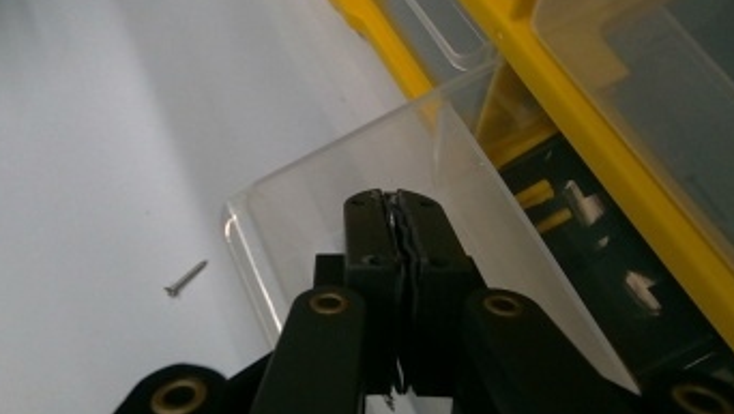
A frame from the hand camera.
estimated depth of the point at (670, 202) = 11.1 cm
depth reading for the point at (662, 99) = 10.2 cm
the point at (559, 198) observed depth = 22.2 cm
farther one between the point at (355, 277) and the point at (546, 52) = The point at (546, 52)
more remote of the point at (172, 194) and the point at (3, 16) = The point at (3, 16)
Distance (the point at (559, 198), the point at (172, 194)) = 19.9 cm
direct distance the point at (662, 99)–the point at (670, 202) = 2.5 cm
